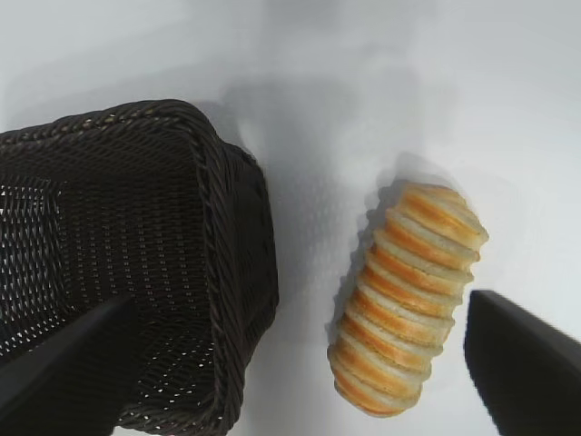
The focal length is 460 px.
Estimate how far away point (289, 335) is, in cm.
33.3
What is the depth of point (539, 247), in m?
0.270
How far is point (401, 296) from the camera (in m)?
0.259
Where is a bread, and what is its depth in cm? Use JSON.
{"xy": [408, 301], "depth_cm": 25.8}
